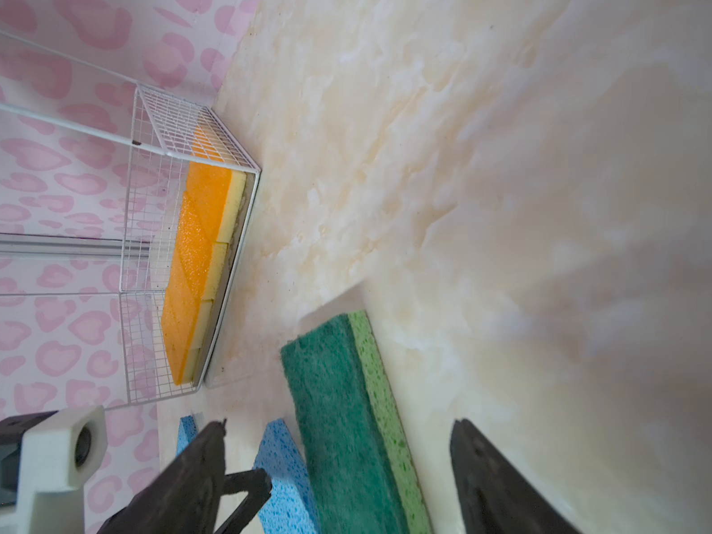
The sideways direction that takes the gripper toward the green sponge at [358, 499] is right.
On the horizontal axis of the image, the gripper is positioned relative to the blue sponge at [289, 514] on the right.
